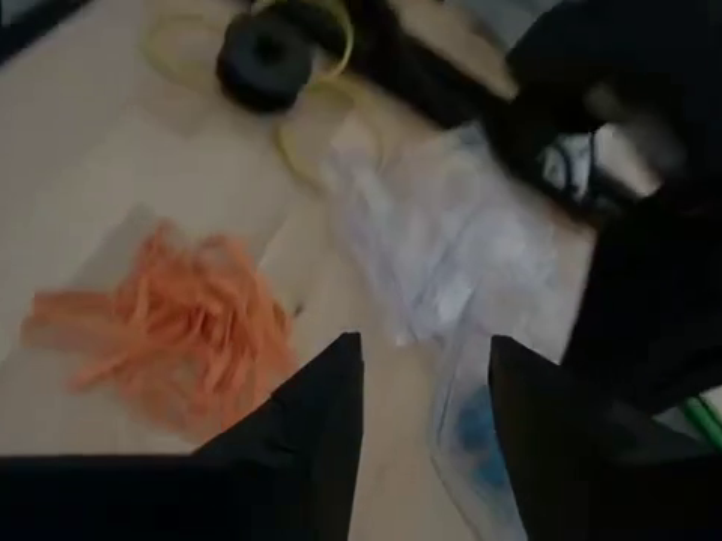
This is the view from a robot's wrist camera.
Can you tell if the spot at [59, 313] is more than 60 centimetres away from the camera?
no
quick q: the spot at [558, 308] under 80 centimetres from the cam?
yes
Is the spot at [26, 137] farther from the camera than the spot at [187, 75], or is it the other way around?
spot at [187, 75]
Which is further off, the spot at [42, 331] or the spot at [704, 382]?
spot at [42, 331]
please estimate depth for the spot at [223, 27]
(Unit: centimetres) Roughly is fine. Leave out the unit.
41
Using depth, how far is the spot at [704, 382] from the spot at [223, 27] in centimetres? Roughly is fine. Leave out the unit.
41
